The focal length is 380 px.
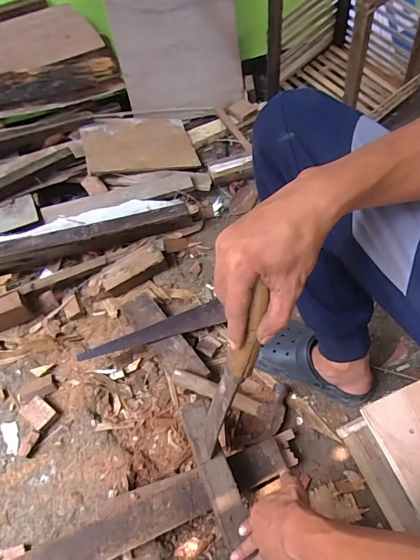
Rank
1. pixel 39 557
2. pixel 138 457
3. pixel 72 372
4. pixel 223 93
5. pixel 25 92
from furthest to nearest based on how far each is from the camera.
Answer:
1. pixel 223 93
2. pixel 25 92
3. pixel 72 372
4. pixel 138 457
5. pixel 39 557

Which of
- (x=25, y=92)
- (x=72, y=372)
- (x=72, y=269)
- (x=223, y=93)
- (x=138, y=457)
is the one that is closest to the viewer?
(x=138, y=457)

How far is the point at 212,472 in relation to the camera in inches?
21.42

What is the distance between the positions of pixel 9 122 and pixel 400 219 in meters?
0.959

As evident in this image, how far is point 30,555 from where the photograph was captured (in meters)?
0.542

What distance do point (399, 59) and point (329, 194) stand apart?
45.25 inches

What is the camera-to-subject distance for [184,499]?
57.5cm

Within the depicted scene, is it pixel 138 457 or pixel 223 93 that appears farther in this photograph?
pixel 223 93

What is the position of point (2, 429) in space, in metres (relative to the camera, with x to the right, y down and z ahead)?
(-0.372, 0.283, 0.730)

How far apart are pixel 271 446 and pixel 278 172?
1.474ft

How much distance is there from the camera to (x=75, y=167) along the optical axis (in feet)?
3.192

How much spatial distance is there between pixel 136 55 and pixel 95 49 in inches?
3.70

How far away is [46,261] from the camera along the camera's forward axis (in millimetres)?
895

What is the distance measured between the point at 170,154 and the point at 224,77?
314 millimetres

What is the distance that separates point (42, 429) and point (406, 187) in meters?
0.706

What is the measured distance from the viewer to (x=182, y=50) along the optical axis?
1.094m

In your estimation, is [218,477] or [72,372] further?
[72,372]

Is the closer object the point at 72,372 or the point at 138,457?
the point at 138,457

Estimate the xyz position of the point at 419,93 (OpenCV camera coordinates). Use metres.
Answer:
(0.689, -0.592, 1.228)

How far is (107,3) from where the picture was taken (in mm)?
984

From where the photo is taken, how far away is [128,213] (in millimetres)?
892

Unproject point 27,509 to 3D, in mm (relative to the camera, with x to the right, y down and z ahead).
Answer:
(-303, 392, 649)

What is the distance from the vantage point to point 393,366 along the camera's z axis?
28.54 inches
